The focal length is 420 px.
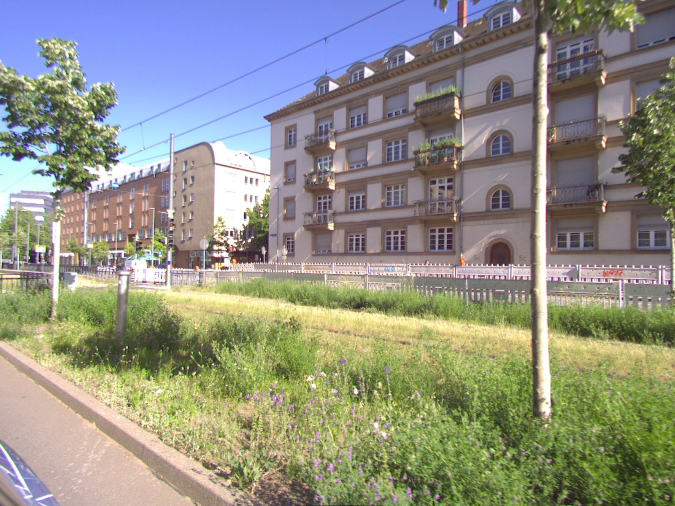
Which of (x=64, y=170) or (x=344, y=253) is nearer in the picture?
(x=64, y=170)

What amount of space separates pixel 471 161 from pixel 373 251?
9.26 metres

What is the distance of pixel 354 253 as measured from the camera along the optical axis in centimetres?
3236

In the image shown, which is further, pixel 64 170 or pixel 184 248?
pixel 184 248

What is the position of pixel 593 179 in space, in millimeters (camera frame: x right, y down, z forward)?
(13120, -3650, 21381)

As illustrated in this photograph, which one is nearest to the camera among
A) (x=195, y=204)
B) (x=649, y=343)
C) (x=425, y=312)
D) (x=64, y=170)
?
(x=649, y=343)

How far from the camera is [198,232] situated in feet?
211

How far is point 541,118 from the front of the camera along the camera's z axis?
8.08 ft

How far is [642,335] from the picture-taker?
8.73 meters

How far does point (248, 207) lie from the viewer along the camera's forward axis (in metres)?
65.9

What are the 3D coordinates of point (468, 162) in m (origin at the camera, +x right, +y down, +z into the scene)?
(8.08, -5.40, 25.84)

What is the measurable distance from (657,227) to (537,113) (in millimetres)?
21928

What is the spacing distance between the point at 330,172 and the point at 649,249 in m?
21.2

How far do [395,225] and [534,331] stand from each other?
1985 cm

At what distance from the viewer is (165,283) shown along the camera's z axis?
28.2 meters

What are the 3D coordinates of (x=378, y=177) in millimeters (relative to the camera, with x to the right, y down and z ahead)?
(2980, -5332, 30663)

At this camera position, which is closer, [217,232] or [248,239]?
[217,232]

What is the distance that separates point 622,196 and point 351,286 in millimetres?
14340

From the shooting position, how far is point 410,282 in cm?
1552

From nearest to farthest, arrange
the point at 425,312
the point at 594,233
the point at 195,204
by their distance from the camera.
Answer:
the point at 425,312 < the point at 594,233 < the point at 195,204

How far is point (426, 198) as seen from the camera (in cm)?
2796

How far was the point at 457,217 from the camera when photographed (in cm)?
2587

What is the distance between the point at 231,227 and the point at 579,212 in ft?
167
